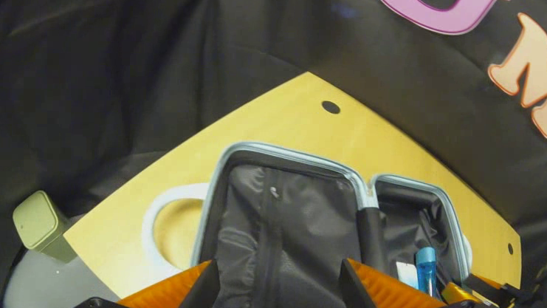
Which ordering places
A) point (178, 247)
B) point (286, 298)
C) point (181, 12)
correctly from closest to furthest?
point (286, 298), point (178, 247), point (181, 12)

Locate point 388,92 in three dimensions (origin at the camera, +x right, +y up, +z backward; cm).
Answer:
(33.1, 20.8, -60.9)

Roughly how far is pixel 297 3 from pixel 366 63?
287 mm

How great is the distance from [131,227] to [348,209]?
0.981ft

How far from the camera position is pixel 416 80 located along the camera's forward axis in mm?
529

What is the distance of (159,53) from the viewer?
1.976ft

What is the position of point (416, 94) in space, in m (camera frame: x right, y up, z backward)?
(0.395, 0.197, -0.555)

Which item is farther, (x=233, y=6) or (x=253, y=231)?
(x=233, y=6)

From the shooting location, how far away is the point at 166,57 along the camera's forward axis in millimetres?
633

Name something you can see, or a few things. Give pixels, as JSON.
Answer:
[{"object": "pale green box", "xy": [42, 224]}]

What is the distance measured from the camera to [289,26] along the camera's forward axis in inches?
25.16

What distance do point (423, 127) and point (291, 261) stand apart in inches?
23.96

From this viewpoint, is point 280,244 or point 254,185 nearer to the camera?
point 280,244

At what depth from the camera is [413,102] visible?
0.575m

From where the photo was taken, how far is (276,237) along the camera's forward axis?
264 millimetres

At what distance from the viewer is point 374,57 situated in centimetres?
56.3

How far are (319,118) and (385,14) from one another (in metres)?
0.371

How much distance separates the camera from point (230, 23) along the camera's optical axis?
66.1cm
